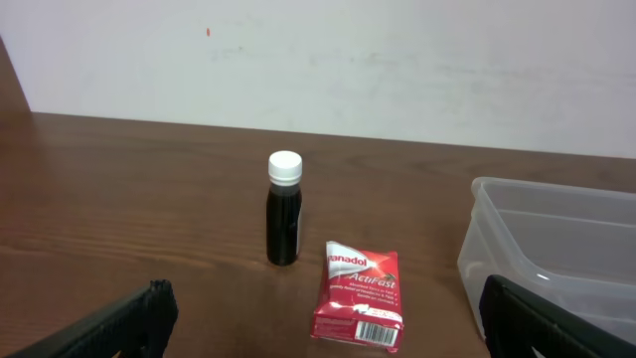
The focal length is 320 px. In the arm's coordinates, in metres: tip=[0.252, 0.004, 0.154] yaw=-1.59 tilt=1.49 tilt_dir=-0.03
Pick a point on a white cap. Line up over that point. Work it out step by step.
White cap: pixel (285, 160)
Going straight down, the gripper lands: below the picture
Error right in the picture ≈ -0.025 m
Error up in the picture ≈ 0.186 m
Picture right, in the arm's axes = (cos(yaw), sin(yaw)) = (cos(-1.59), sin(-1.59)) = (-0.019, -1.000)
Picture up, in the arm's axes = (-sin(yaw), cos(yaw)) = (1.000, -0.019)
Move = error right × picture right + error up × picture up = -0.025 × (-0.019, -1.000) + 0.186 × (1.000, -0.019) = (0.186, 0.021) m
Goal = tip + move = (0.252, 0.004) + (0.186, 0.021) = (0.438, 0.025) m
Length of the move = √(0.186² + 0.021²) = 0.187 m
Lined up before moving (within 0.02 m)? 0.187 ≥ 0.02, so no
